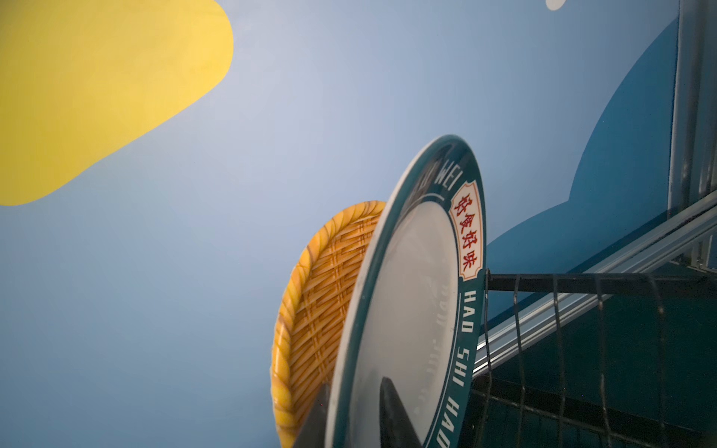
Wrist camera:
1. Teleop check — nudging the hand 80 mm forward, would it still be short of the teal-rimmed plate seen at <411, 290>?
no
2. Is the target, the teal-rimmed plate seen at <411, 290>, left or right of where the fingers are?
right
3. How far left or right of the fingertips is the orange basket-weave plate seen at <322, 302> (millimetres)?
15 mm to the left
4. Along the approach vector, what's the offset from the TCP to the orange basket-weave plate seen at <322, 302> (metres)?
0.046 m
